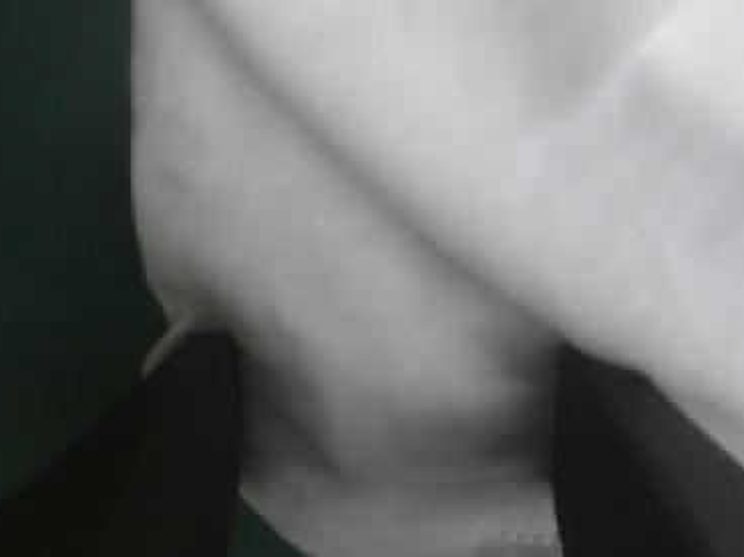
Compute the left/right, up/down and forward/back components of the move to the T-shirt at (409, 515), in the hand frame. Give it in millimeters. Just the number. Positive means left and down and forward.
-2, 13, -3

